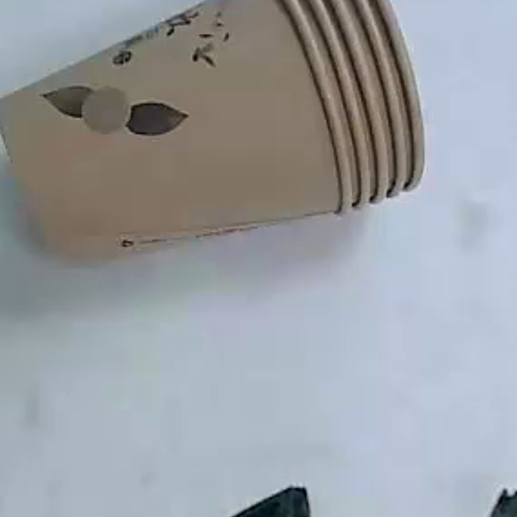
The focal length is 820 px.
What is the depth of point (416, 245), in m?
0.288
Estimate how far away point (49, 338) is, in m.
0.264
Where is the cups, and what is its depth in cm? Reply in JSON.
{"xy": [216, 120], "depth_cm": 21.3}
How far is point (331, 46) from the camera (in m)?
0.211
